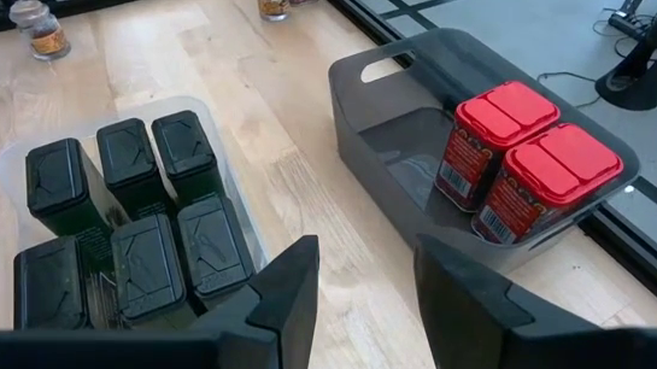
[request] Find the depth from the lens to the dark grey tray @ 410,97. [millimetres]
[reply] approx. 396 mm
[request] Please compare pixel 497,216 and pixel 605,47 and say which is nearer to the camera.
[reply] pixel 497,216
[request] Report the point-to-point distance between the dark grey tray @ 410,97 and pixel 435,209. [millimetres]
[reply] approx. 132 mm
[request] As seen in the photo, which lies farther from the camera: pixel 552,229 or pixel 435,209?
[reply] pixel 435,209
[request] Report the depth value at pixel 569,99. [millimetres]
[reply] approx. 1766 mm
